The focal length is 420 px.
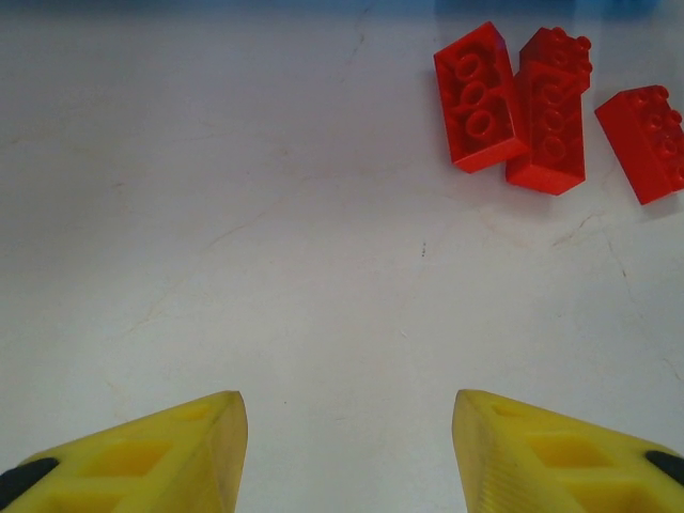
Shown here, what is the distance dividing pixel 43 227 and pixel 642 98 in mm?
300

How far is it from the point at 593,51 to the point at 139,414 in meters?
0.32

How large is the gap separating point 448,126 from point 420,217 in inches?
1.91

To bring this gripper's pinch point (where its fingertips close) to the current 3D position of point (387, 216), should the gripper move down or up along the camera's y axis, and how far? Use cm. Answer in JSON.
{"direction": "up", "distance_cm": 5.3}

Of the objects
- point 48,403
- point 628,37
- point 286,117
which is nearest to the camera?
point 48,403

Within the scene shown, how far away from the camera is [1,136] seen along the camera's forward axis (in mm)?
165

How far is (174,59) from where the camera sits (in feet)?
0.63

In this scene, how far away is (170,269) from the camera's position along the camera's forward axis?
16.7 centimetres

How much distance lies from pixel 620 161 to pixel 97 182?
0.900ft

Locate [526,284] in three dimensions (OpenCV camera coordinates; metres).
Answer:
(0.090, 0.014, 0.206)

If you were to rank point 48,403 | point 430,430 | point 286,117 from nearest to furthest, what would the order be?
point 48,403 → point 430,430 → point 286,117

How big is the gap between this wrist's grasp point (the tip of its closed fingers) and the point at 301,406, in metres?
0.08

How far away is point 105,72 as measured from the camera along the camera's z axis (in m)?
0.18

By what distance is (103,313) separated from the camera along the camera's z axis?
157 mm

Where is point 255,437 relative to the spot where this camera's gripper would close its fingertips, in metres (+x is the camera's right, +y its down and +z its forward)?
(-0.034, 0.034, 0.065)

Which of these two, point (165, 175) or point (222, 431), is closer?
point (222, 431)

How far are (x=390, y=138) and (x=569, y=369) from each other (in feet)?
0.46

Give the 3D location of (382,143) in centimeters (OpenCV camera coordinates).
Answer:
(1.9, -5.5, 20.8)

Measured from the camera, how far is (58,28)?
183 millimetres

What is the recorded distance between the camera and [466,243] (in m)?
0.20

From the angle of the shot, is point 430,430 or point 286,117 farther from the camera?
point 286,117

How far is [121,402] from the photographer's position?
0.15 m

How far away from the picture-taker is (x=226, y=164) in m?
0.18

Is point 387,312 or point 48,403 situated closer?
point 48,403

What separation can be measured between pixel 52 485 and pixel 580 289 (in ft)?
0.74

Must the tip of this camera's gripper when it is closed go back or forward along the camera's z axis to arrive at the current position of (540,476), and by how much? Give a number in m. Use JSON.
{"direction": "back", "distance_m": 0.036}

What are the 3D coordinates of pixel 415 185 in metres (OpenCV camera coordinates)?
(0.035, -0.034, 0.206)
